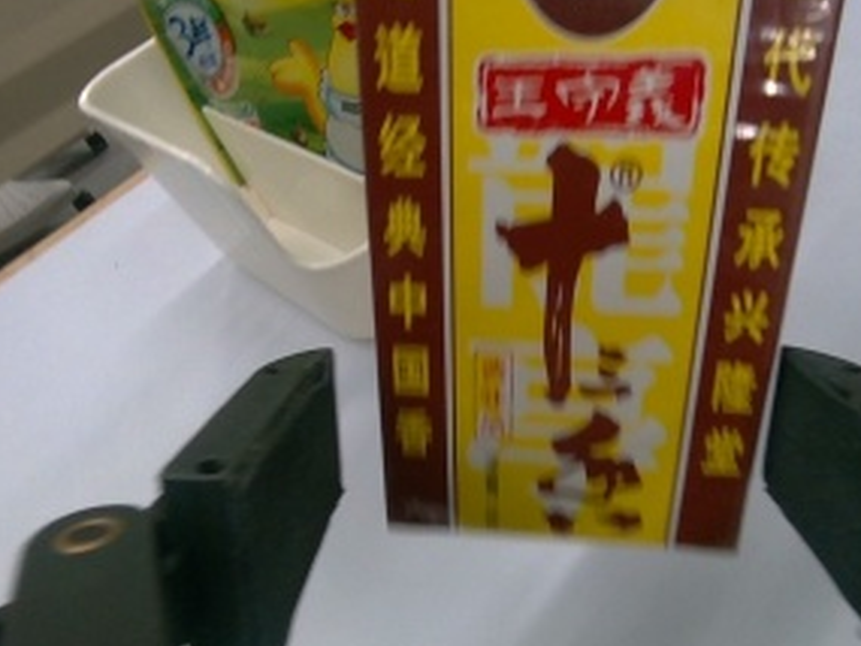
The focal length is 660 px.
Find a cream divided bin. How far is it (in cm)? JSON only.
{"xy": [294, 224], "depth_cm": 29.7}
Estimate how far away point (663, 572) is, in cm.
17.4
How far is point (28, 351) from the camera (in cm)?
31.3
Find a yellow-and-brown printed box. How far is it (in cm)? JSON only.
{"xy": [593, 119], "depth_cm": 7.5}
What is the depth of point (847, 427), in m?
0.078
